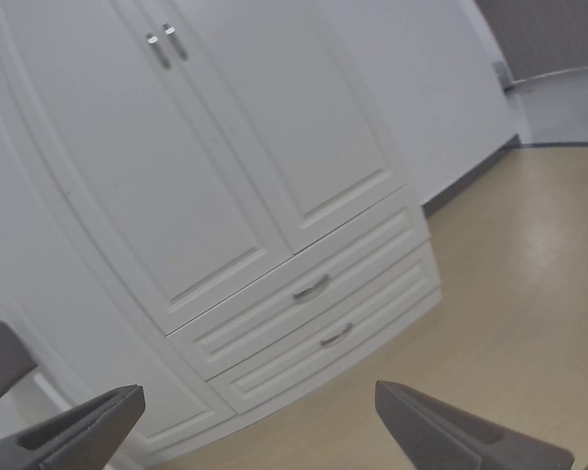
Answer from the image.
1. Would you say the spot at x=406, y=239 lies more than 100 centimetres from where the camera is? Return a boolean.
false
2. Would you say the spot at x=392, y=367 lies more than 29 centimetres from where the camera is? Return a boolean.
true
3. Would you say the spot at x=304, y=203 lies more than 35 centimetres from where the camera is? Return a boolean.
true
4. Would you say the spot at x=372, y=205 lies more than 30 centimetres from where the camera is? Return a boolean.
true
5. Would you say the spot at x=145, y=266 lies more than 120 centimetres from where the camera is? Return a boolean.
false
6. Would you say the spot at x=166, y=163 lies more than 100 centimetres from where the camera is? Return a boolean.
false
